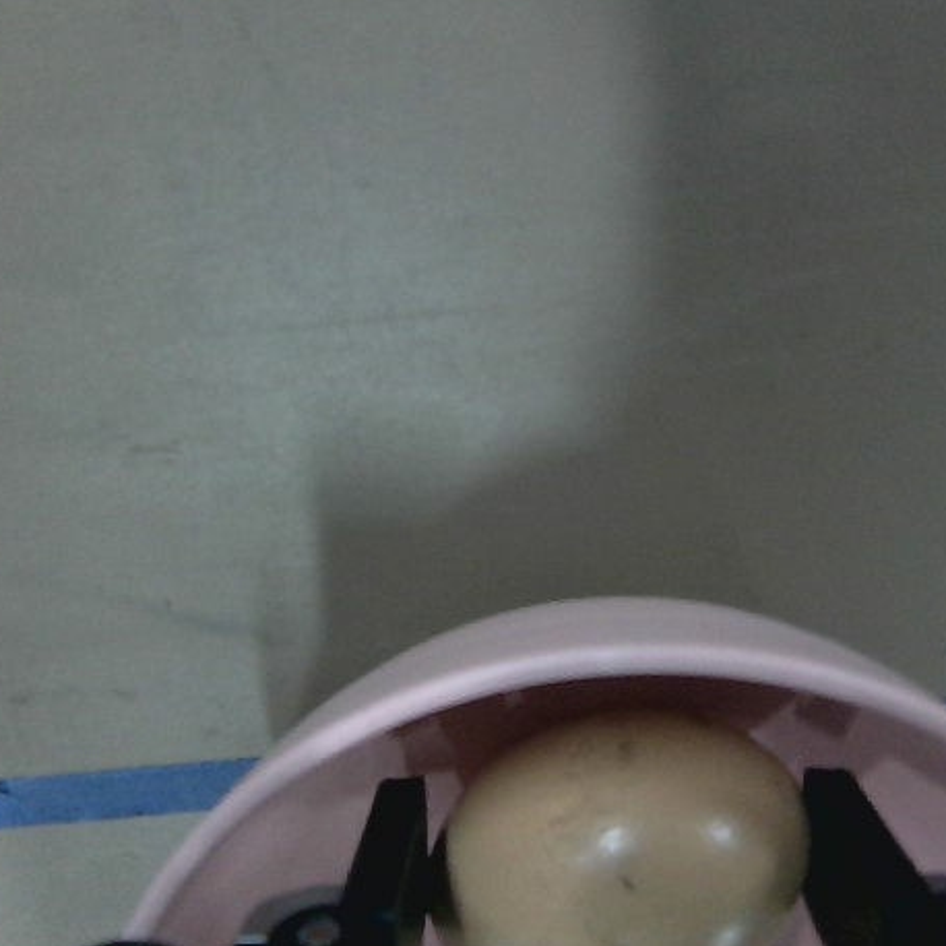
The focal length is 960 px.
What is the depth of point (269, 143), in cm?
13.8
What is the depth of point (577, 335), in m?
0.146
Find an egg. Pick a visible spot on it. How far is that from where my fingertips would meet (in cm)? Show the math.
Where the fingertips would meet: at (610, 823), depth ≈ 16.0 cm
Egg: at (628, 839), depth ≈ 12.2 cm
Forward = object depth - fingertip depth = 12.2 - 16.0 = -3.8 cm
Right of the fingertips ≈ 0.0 cm
Down from the fingertips ≈ -1.2 cm
Total distance = sqrt(forward^2 + right^2 + down^2) = sqrt((-3.8)^2 + 0.0^2 + (-1.2)^2) = 4.0 cm
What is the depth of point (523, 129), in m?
0.138
